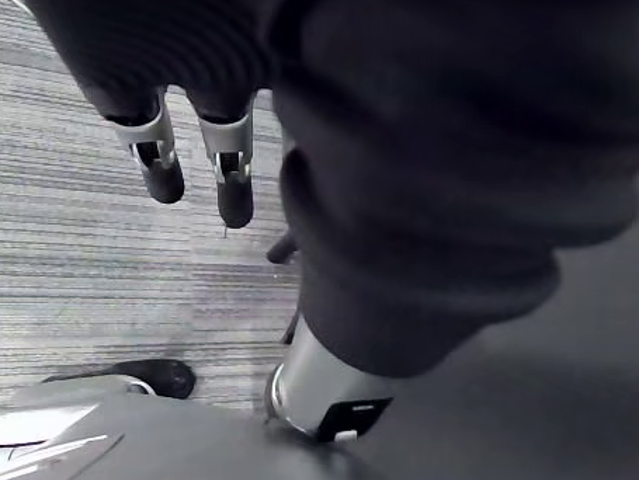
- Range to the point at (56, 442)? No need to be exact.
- Approximately 18 centimetres
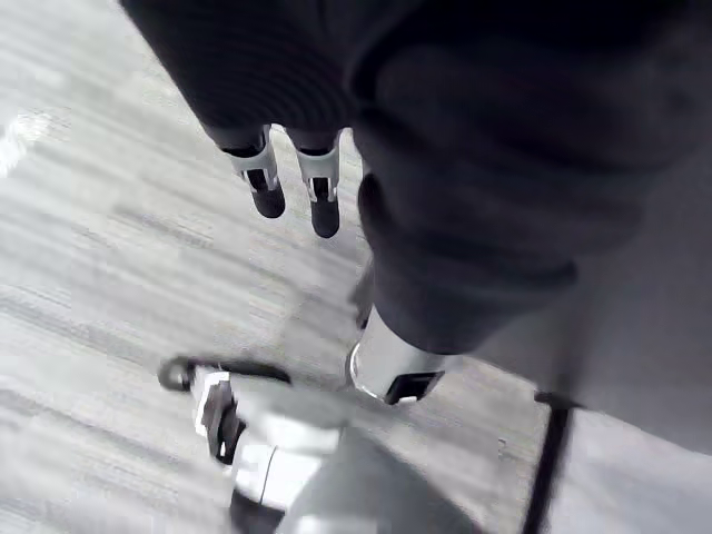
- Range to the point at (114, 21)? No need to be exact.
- Approximately 66 centimetres
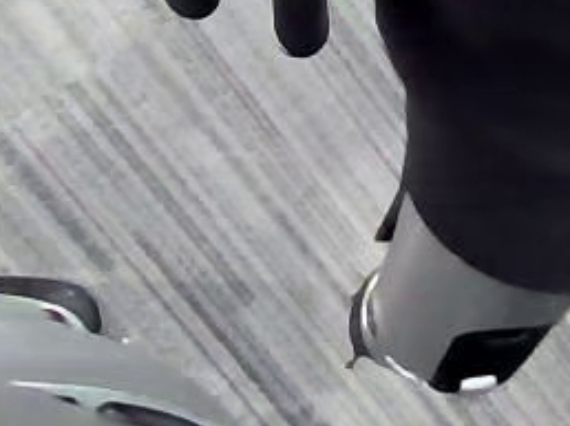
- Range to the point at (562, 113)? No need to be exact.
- Approximately 6 centimetres
